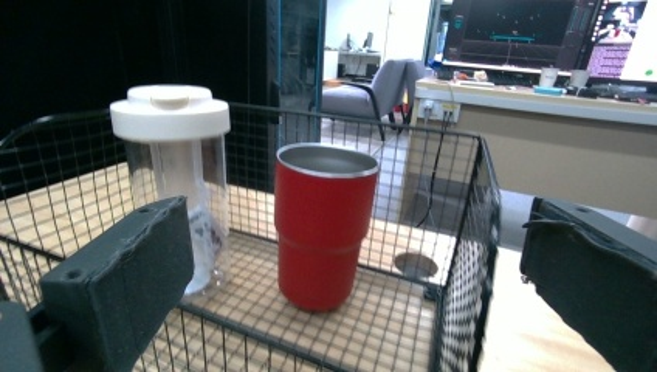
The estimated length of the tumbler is 0.146 meters.
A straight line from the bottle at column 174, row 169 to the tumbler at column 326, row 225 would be 0.118 meters long.
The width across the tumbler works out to 0.074 meters.
